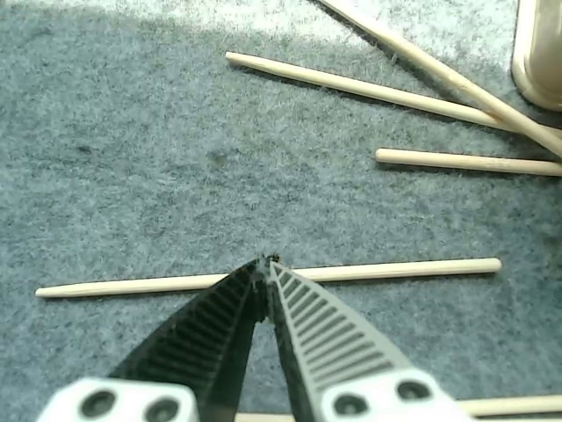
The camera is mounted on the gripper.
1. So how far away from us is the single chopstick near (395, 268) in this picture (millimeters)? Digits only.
161
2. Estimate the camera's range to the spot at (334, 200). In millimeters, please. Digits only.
170
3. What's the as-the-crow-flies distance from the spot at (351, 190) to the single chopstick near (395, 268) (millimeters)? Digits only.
37
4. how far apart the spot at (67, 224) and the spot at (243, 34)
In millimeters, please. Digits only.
118
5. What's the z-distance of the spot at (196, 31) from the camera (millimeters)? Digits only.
188
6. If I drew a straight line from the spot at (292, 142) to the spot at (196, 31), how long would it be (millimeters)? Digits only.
72
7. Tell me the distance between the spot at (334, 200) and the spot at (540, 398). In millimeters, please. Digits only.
110
